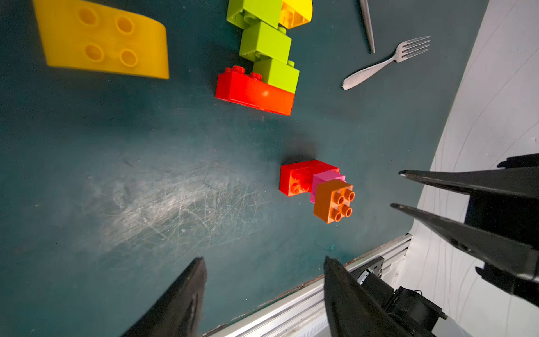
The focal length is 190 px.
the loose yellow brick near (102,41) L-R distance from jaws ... left 9 cm
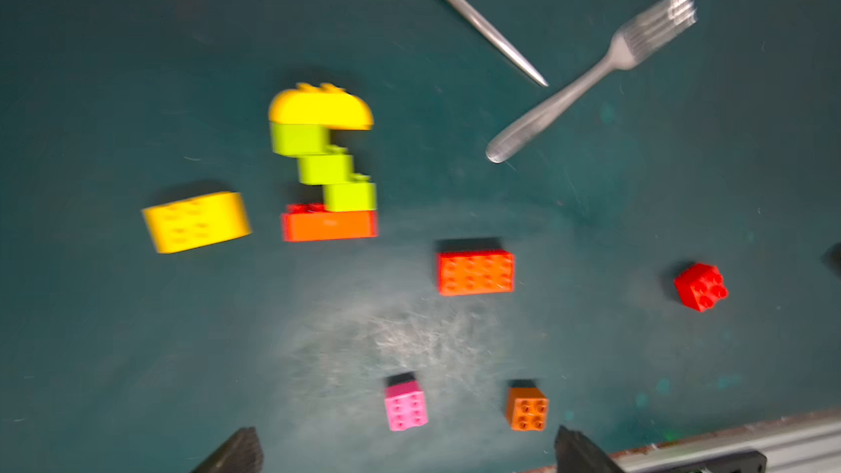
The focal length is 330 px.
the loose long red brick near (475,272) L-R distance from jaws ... right 6 cm
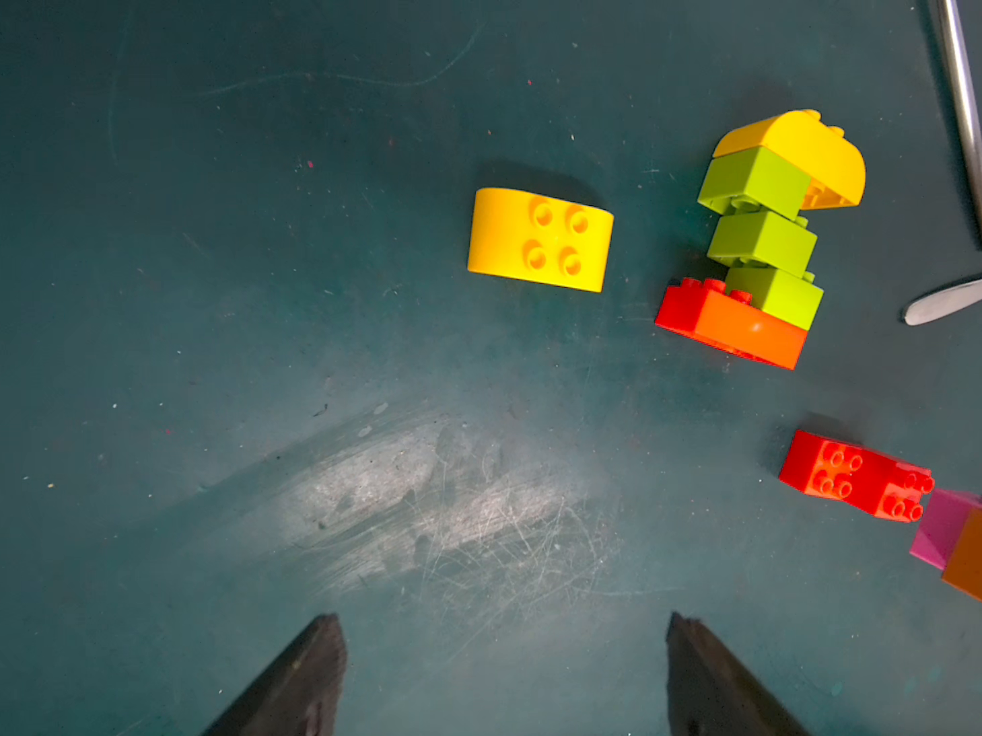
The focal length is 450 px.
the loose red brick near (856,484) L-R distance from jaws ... right 21 cm
